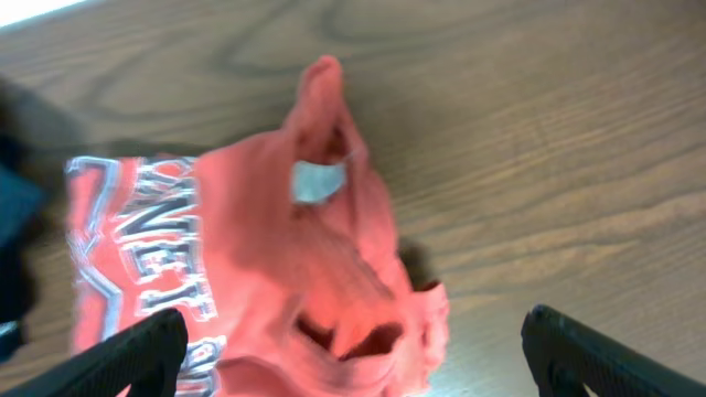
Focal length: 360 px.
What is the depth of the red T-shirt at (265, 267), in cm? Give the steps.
True span ≈ 20.1 cm
Opposite edges: (75, 345), (391, 216)
Span in the image = √((391 - 75)² + (345 - 216)²) = 341 px
Distance = focal length · true span / span in the image = 360 · 20.1 / 341 = 21.2 cm
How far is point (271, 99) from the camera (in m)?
0.29
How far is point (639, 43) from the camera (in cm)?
28.8
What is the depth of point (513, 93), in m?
0.28
